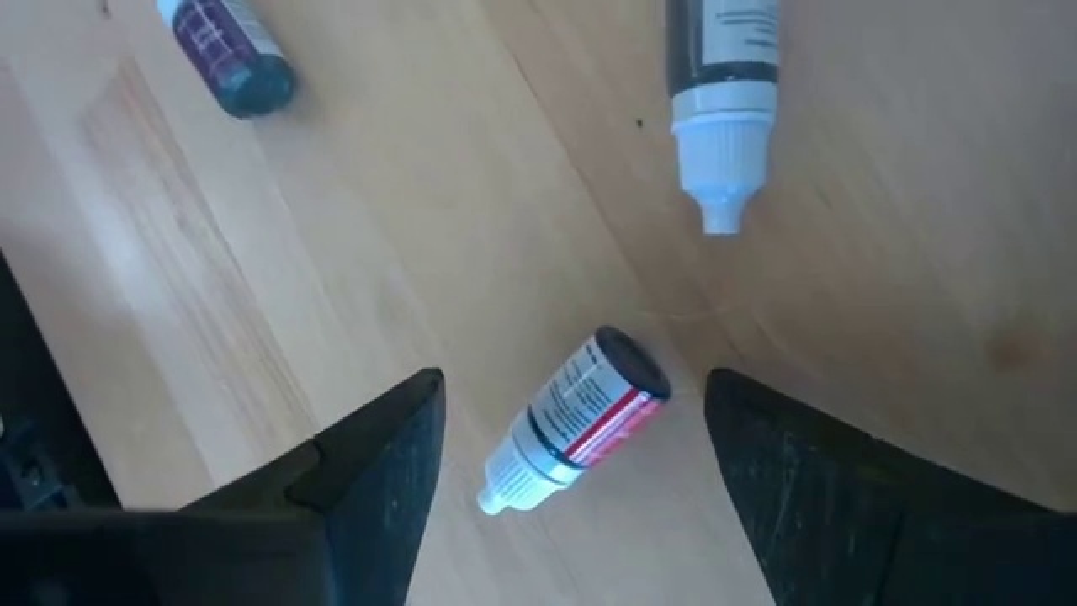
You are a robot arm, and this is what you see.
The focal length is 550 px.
### What size is the small food coloring bottle along its longest edge? A rough figure will do.
49 mm

### In the real world, how wide is the small food coloring bottle? A rough figure will do.
17 mm

### How far from the camera would you say the small food coloring bottle is? A rough figure will do.
102 mm

